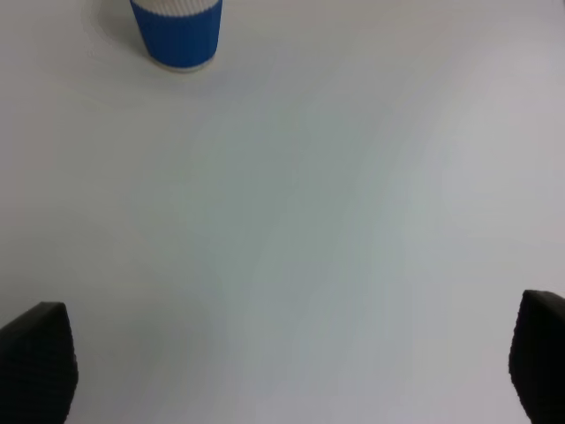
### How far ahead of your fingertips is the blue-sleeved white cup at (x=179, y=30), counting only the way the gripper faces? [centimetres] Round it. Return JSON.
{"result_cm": 23}

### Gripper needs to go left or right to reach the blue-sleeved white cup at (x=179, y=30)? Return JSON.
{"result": "left"}

